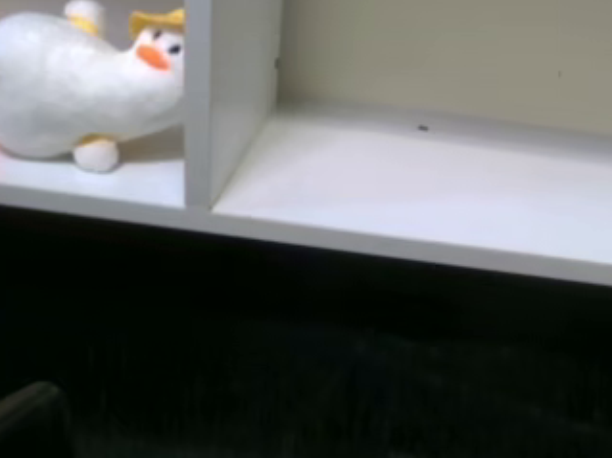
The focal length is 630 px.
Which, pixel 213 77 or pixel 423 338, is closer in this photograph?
pixel 213 77

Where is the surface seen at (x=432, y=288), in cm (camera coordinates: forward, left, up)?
(40.4, -8.3, -3.9)

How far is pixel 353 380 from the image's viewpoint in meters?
0.334

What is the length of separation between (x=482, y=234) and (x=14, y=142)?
0.813 ft

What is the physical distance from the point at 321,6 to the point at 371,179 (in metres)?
0.155

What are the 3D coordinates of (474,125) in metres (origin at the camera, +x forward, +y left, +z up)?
(0.454, -0.126, 0.077)

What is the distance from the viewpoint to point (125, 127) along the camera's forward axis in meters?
0.337

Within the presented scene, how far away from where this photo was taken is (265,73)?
0.413 m

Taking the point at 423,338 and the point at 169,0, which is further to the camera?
the point at 169,0

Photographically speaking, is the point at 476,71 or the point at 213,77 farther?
the point at 476,71

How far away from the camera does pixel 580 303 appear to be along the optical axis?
15.52 inches

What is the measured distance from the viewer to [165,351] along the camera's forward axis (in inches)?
13.65

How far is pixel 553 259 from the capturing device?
30.0cm

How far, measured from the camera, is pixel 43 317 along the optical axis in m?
0.366

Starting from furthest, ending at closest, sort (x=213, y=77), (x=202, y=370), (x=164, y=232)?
(x=164, y=232) > (x=202, y=370) > (x=213, y=77)

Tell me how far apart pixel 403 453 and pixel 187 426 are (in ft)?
0.337

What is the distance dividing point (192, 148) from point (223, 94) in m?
0.032

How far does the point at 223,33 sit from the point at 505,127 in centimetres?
24.2

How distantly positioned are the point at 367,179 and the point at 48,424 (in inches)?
11.25

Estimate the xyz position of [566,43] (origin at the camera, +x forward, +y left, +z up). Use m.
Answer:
(0.431, -0.189, 0.135)

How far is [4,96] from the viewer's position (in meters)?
0.330

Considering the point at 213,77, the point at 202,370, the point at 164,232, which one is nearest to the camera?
the point at 213,77

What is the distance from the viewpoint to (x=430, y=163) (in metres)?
0.388
